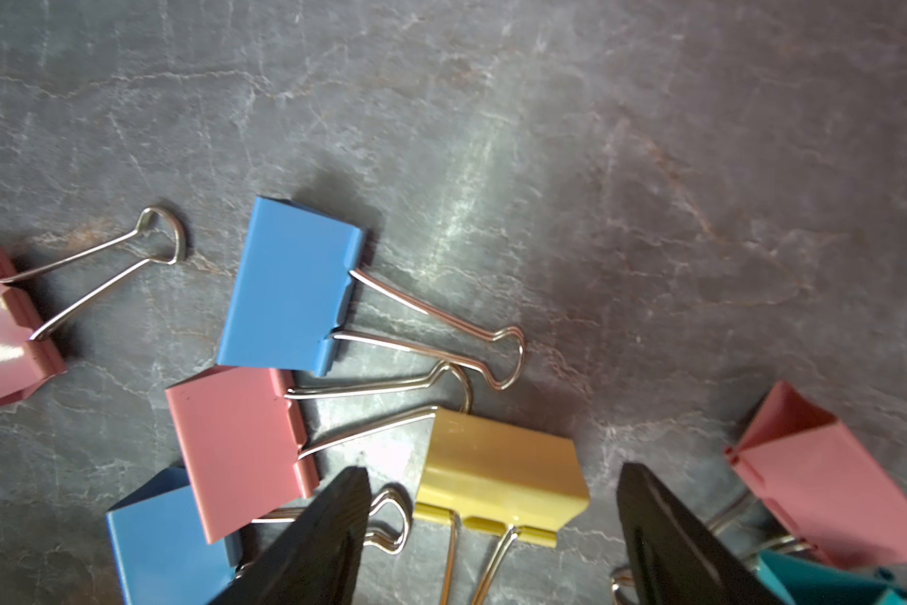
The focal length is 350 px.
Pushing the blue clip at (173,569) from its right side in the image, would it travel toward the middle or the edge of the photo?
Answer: the edge
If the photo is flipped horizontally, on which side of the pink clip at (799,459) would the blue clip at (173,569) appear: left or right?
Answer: right
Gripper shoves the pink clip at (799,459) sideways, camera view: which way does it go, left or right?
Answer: right
